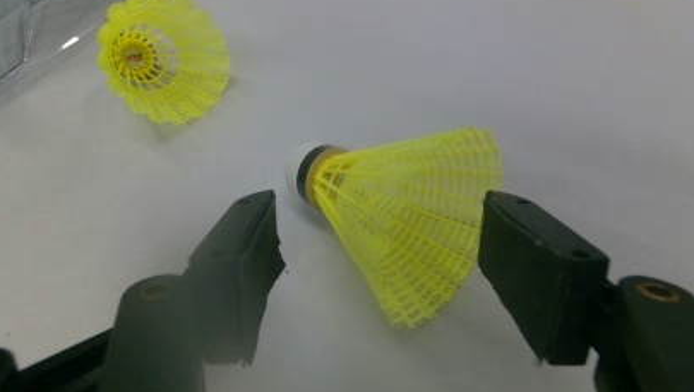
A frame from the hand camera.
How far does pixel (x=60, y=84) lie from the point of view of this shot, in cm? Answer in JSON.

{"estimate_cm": 24.8}

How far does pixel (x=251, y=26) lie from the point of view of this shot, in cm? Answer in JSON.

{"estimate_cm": 24.8}

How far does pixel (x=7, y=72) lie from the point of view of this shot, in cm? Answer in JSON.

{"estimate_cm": 26.2}

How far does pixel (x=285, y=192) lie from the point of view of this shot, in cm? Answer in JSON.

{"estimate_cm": 17.2}

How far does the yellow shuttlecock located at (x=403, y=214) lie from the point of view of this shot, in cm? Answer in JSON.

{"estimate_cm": 15.3}

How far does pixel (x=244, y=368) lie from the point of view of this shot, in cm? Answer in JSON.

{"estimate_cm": 13.4}

